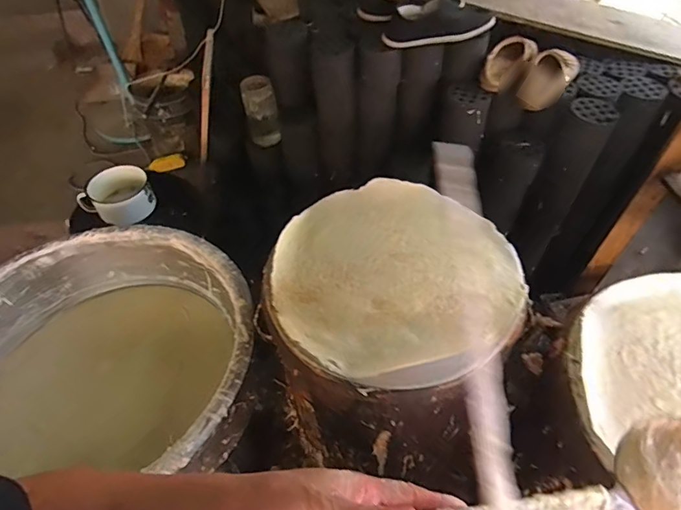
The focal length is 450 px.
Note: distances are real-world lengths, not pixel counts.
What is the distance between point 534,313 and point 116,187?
3.305ft

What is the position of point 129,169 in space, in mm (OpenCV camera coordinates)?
(-532, -216, 1141)

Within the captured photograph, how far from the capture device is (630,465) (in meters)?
0.369

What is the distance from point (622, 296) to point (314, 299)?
16.54 inches

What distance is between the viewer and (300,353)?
1.999 ft

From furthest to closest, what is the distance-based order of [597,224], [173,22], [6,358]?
[173,22] > [597,224] > [6,358]

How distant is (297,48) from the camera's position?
106.8 centimetres

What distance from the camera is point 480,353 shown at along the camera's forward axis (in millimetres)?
576

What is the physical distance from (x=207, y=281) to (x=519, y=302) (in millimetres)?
628

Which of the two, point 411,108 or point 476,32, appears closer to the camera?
point 476,32

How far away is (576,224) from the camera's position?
1.276 meters

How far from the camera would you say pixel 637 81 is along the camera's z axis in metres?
1.055

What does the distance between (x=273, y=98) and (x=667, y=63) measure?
98.6 centimetres

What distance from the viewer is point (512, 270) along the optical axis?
670mm

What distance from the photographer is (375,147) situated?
1207 mm

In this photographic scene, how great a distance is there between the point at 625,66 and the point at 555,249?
49.9cm

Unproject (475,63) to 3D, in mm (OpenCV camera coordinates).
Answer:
(316, -448, 1062)

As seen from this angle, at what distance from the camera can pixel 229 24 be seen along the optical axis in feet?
5.470

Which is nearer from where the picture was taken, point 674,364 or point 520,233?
point 674,364

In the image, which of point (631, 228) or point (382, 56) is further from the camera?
point (631, 228)

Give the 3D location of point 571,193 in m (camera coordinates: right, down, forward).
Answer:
(0.561, -0.148, 1.098)

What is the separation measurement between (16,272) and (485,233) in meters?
0.889

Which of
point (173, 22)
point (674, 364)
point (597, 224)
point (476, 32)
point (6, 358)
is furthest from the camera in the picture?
point (173, 22)
